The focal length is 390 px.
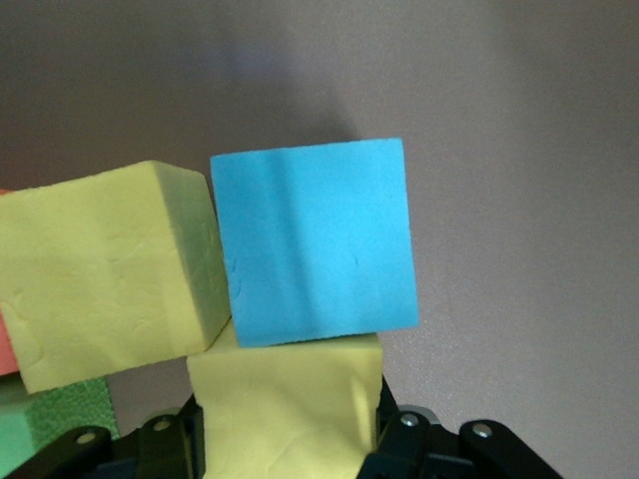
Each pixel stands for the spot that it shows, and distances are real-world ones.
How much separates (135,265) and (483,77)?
16.8cm

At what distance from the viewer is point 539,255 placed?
0.186m

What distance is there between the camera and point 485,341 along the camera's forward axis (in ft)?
0.622

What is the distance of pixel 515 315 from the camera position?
0.189 m

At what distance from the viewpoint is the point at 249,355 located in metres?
0.120

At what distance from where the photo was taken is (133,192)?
0.385 ft

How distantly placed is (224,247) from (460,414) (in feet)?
0.492

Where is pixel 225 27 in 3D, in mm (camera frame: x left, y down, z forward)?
(43, -96, 172)

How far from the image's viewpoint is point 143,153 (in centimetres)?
17.6

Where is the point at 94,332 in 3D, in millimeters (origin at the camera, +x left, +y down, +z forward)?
(71, 29, 120)

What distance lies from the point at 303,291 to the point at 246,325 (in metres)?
0.021

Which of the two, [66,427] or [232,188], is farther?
[66,427]

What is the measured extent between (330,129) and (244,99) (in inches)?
1.64

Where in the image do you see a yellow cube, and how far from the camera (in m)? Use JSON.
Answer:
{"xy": [284, 403], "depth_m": 0.120}

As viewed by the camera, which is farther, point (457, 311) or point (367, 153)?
point (457, 311)

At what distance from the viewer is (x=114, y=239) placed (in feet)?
0.387

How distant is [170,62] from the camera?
173mm

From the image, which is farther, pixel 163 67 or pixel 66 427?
pixel 163 67
